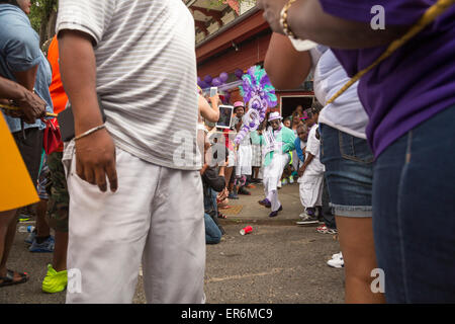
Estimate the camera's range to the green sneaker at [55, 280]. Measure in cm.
The depth is 274.9cm.
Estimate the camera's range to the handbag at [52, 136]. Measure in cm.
The depth is 268.0cm.
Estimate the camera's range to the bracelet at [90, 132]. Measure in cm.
The depth is 142.9cm.
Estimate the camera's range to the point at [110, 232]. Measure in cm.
The depth is 147.2cm.
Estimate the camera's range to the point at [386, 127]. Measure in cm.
The depth is 110.2cm.
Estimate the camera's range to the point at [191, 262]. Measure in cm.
The depth is 164.5cm.
